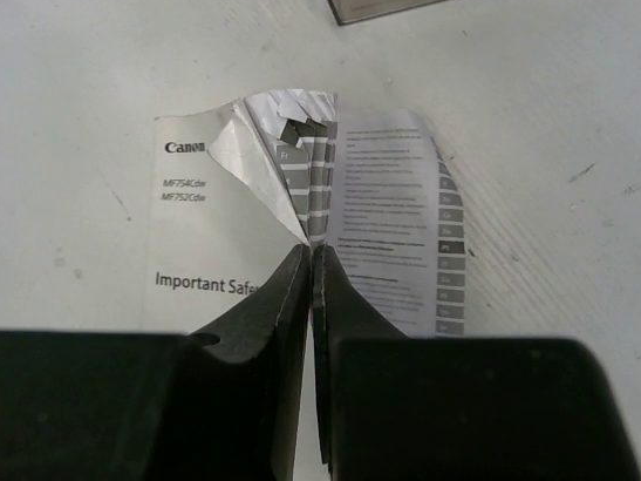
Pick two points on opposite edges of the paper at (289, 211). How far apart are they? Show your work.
True span: about 18.1 cm
Edges: (151, 209), (461, 215)
Span in the image = sqrt((461 - 151)^2 + (215 - 209)^2) = 310 px
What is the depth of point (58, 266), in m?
0.286
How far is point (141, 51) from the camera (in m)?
0.286
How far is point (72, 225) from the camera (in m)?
0.287
